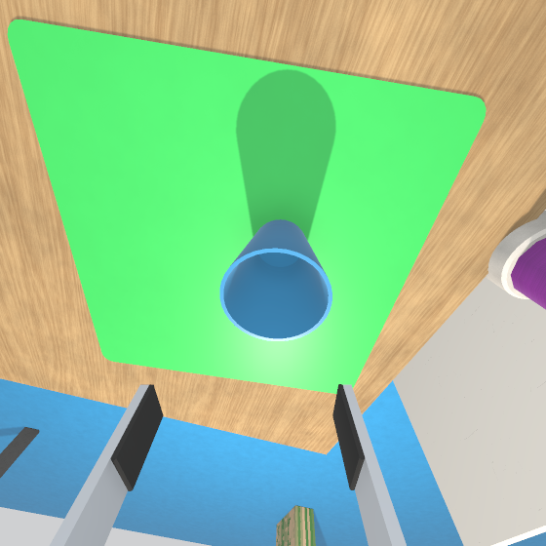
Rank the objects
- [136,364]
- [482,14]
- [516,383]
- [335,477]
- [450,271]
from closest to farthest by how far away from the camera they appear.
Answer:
[482,14] → [450,271] → [136,364] → [516,383] → [335,477]

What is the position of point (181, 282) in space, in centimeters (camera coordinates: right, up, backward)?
(-11.7, -1.2, -30.6)

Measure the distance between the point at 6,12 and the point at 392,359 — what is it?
541 mm

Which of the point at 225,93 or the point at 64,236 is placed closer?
the point at 225,93

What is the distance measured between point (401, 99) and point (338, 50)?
65 mm

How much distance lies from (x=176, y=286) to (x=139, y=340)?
0.13 m

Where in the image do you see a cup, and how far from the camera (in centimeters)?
[276,286], 25.4 centimeters

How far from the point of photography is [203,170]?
23.9 centimetres

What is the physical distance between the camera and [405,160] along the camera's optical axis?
0.22 meters

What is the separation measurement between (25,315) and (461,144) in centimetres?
58.1

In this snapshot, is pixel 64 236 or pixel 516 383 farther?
pixel 516 383

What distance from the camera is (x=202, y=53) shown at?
19.5cm

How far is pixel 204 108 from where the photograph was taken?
0.21m

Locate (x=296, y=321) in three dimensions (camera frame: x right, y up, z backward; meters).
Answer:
(0.021, -0.042, -0.208)

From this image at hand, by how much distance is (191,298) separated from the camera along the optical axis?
318mm

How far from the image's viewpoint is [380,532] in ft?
0.21

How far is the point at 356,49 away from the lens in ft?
0.62

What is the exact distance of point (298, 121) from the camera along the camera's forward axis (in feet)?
0.70
